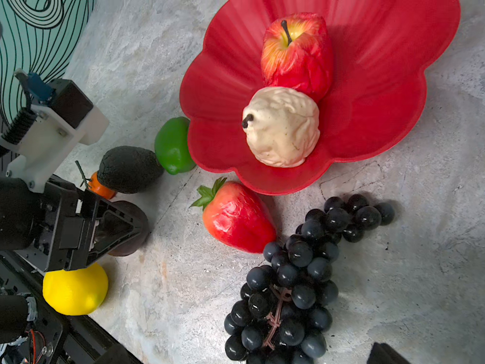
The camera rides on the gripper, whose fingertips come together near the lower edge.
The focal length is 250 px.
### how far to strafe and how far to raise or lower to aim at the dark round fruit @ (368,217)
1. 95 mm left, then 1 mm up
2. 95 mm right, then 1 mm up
2.

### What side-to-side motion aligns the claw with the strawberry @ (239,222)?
5 mm left

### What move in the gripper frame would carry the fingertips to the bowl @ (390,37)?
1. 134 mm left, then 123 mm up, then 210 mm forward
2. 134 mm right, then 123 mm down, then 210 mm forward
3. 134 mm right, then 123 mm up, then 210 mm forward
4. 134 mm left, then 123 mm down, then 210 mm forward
3.

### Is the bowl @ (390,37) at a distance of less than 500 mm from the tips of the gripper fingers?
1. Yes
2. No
1.

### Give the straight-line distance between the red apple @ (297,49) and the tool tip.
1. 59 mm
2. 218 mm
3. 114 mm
2.

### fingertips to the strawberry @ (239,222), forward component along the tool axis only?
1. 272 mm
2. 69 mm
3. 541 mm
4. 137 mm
4.

